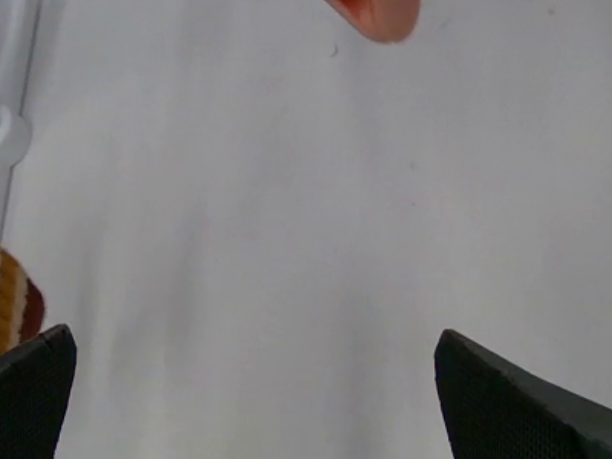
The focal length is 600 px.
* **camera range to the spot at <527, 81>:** 41.3 cm
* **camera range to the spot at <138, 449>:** 37.6 cm
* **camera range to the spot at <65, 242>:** 46.1 cm
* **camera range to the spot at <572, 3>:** 42.9 cm
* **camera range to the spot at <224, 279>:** 41.1 cm
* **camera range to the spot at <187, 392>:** 38.4 cm
